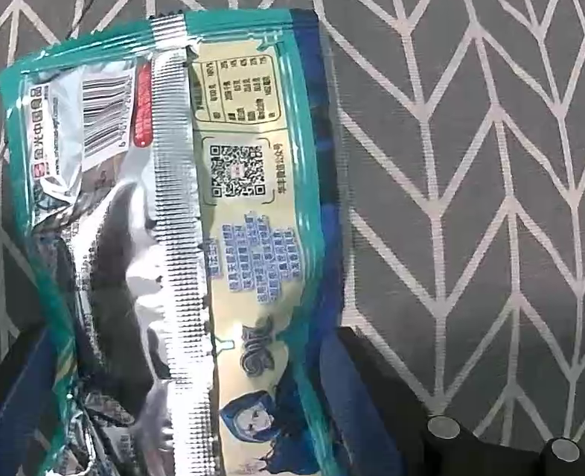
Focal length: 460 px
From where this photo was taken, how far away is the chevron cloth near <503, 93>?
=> 15.4 cm
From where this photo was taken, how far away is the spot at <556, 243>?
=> 15.4 cm
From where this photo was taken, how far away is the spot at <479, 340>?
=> 15.1 cm
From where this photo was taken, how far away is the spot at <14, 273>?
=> 14.9 cm
